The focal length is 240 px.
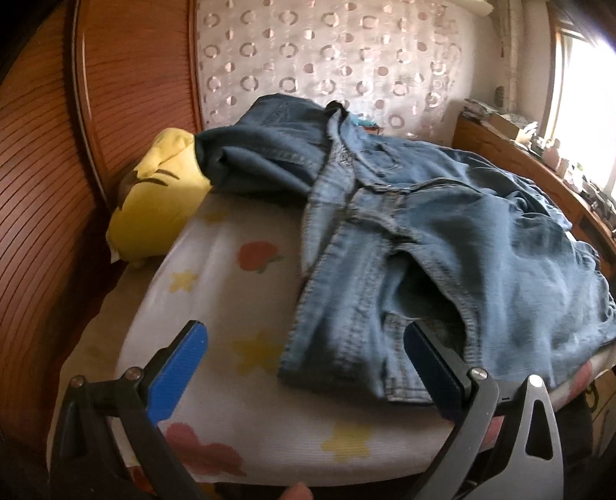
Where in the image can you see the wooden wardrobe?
(46,153)

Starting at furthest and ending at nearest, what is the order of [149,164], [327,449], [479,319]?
[149,164] > [479,319] > [327,449]

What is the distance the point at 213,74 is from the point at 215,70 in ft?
0.138

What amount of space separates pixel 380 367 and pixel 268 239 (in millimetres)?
134

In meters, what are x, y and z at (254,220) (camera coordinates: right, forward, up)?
(-0.047, 0.214, 0.032)

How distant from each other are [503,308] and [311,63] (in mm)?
2033

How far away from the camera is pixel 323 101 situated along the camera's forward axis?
167.4 centimetres

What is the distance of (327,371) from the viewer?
101 millimetres

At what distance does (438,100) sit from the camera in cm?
151.7

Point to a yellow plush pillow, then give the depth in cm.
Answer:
(153, 203), 37.2 cm

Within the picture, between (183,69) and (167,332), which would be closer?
(167,332)

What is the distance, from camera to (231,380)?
0.113 m

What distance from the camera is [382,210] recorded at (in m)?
0.174

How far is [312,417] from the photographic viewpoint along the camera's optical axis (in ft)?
0.329

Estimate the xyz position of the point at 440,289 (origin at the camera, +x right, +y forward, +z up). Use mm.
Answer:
(88, 137, -22)

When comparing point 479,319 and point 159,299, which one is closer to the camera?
point 479,319

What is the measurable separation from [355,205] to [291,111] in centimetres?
24.4

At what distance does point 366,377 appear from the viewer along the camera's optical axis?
9.6 centimetres

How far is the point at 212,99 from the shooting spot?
1.599 meters
